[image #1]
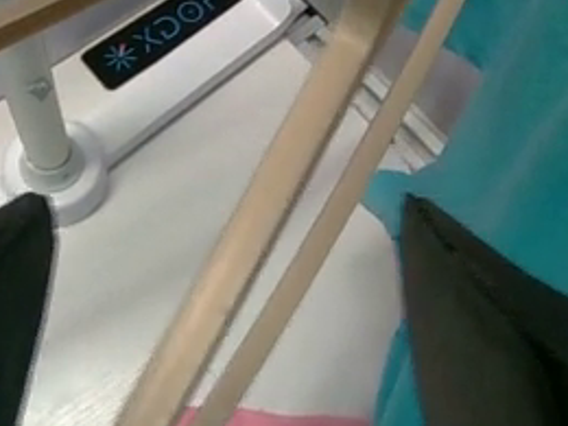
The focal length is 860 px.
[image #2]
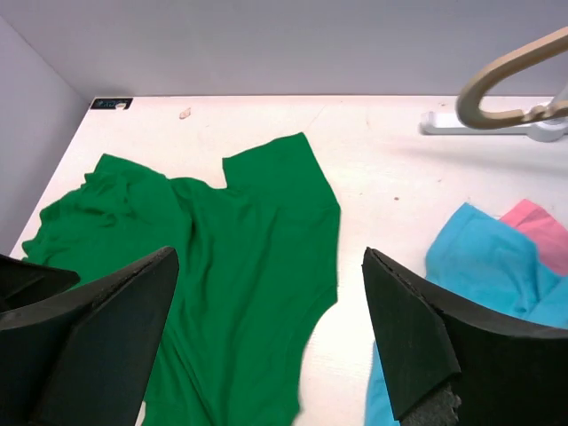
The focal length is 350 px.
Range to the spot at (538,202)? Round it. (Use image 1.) Approx. 25 cm.
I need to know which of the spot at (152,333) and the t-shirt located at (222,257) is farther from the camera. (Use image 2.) The t-shirt located at (222,257).
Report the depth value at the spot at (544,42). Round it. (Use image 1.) Approx. 24 cm.
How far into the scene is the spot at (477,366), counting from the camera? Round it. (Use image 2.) Approx. 6 cm.
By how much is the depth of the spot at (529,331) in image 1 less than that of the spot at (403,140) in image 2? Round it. 50 cm.
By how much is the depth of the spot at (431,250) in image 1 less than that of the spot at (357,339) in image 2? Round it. 34 cm.
